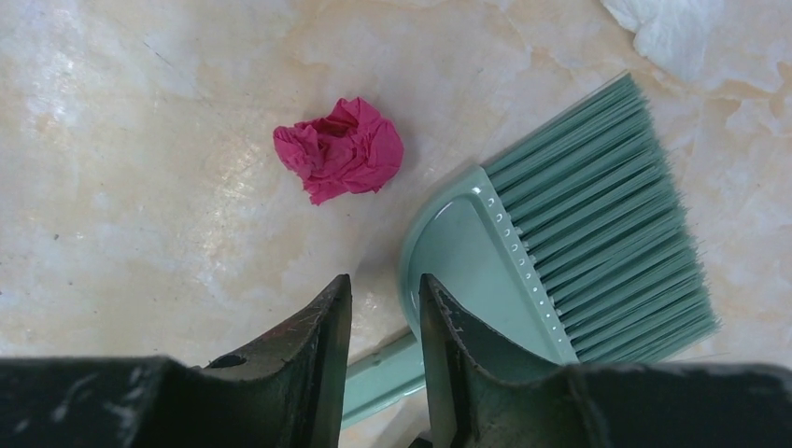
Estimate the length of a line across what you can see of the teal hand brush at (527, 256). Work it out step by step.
Physical size ~ 11.8 cm
Endpoints: (401, 299), (680, 205)
Size in the image = sqrt((680 - 401)**2 + (299 - 205)**2) = 294 px
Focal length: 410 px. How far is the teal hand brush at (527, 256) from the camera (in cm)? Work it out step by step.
Depth = focal length * physical size / size in the image = 410 * 11.8 / 294 = 16.5 cm
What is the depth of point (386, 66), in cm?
13.5
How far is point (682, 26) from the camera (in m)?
0.125
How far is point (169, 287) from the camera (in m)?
0.152
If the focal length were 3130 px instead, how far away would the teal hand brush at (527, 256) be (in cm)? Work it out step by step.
Depth = focal length * physical size / size in the image = 3130 * 11.8 / 294 = 125.6 cm
